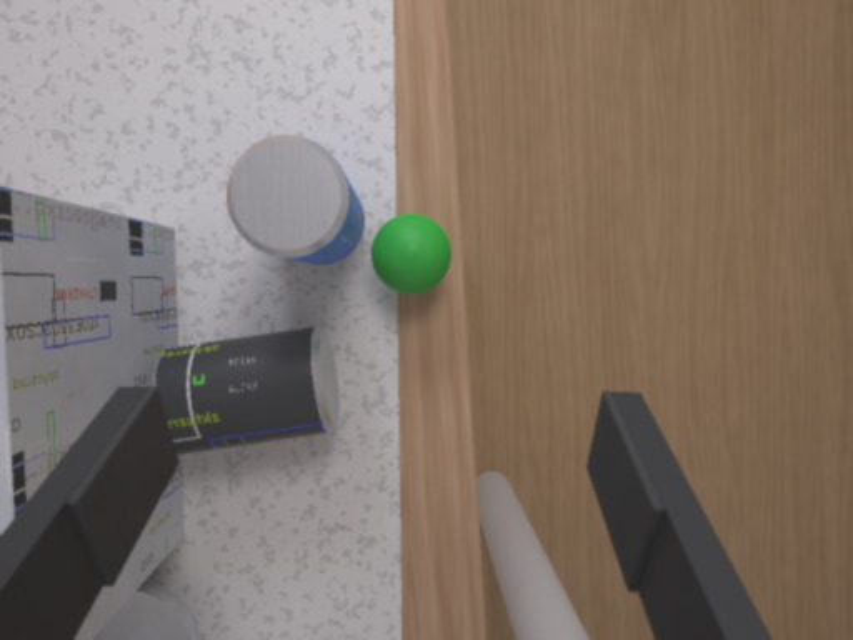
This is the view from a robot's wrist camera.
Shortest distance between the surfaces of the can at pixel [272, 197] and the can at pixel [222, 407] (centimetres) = 4.3
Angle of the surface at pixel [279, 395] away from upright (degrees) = 88
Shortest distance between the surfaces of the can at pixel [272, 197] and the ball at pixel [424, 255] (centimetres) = 1.1
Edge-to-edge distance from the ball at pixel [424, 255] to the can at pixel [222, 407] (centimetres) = 5.3
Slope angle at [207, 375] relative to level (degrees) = 29
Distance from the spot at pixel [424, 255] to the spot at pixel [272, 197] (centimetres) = 11.0
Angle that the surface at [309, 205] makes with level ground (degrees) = 0
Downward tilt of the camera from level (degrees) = 86
